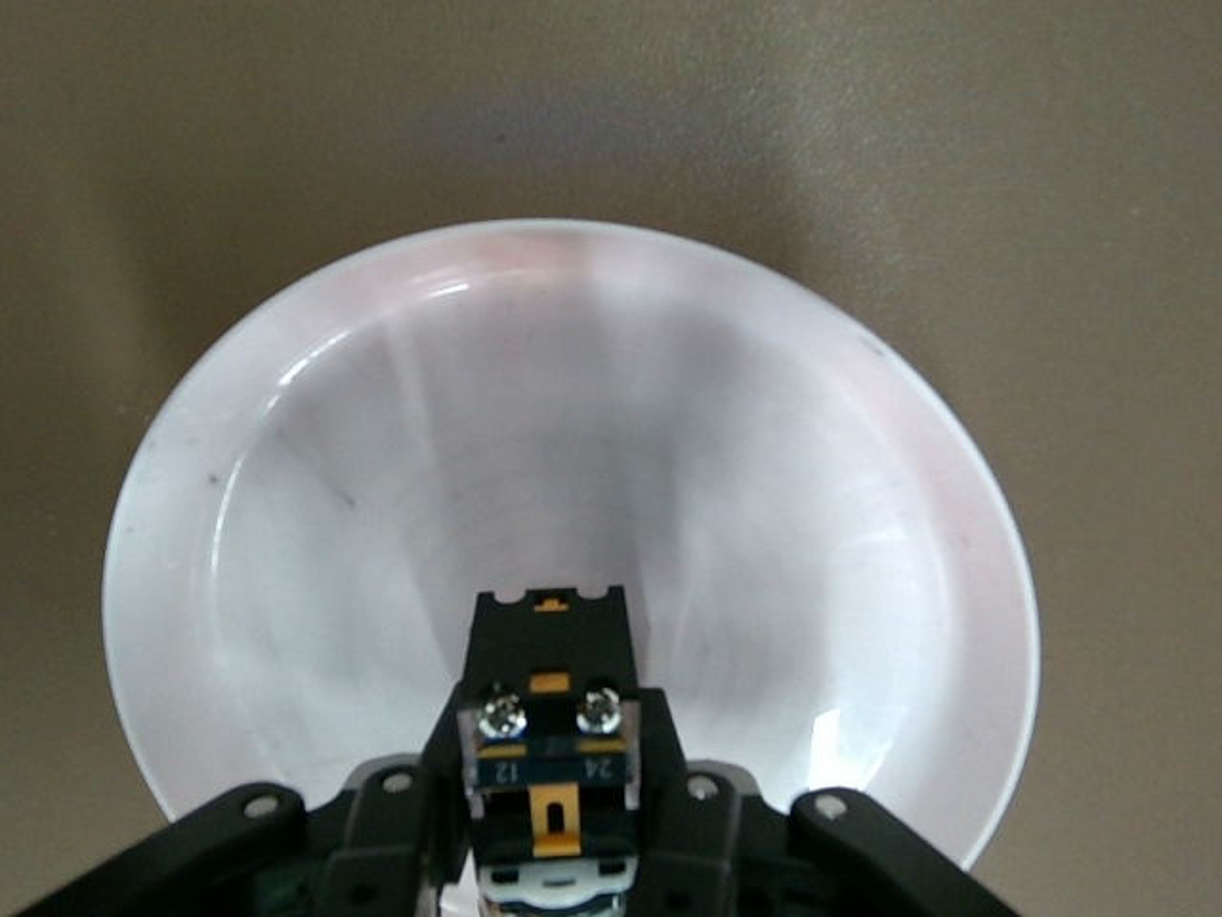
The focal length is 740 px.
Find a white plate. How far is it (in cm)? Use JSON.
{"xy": [506, 409], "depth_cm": 14.2}
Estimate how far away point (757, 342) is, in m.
0.131
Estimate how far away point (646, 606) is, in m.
0.154
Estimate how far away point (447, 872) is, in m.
0.126
